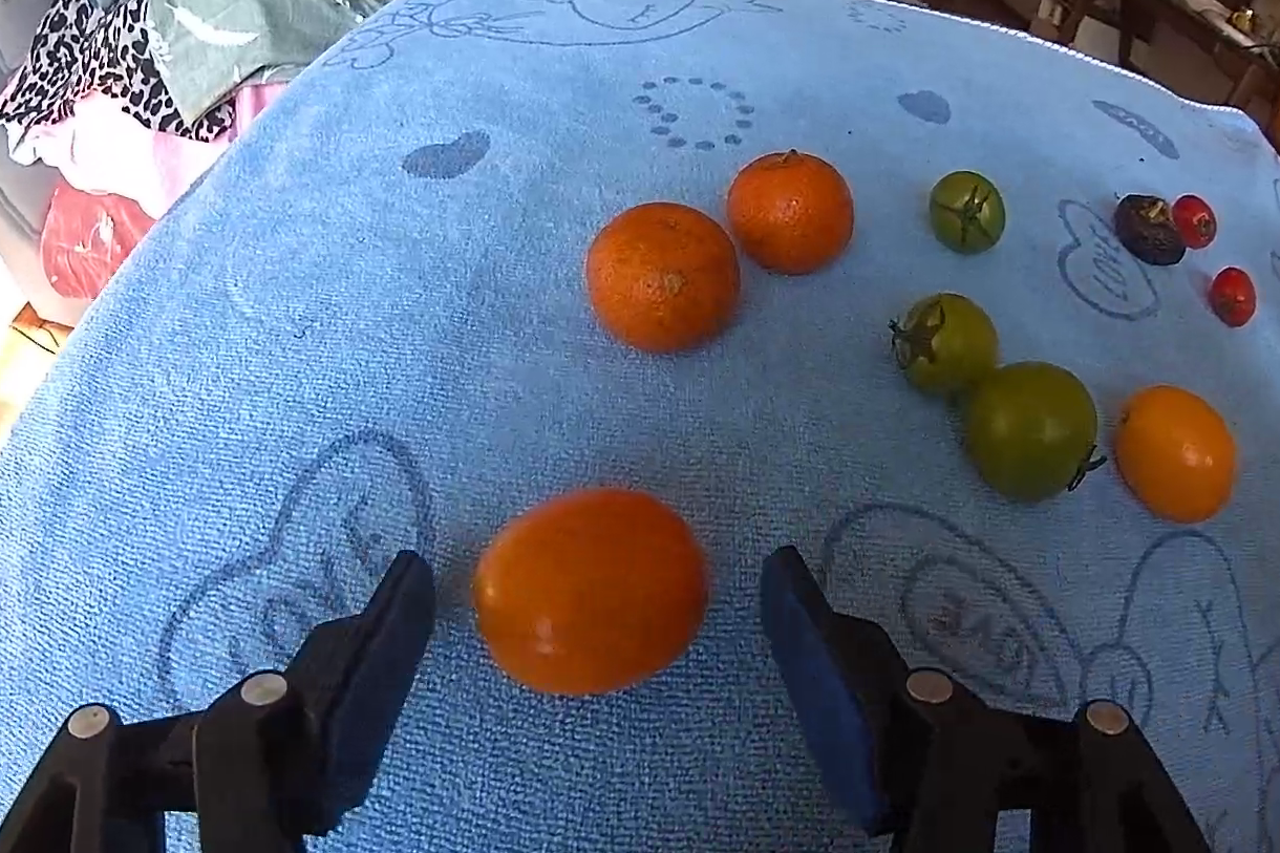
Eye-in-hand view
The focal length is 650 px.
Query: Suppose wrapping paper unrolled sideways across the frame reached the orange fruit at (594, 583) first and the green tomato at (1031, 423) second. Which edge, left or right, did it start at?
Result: left
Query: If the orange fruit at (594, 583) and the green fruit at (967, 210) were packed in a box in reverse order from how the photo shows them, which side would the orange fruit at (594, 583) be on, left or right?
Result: right
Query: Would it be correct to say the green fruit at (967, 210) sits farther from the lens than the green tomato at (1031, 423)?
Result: yes
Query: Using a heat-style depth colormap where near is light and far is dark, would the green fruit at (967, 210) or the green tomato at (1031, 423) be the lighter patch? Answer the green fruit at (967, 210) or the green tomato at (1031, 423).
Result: the green tomato
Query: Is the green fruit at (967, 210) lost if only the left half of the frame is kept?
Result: yes
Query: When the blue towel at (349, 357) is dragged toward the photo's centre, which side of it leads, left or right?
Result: right
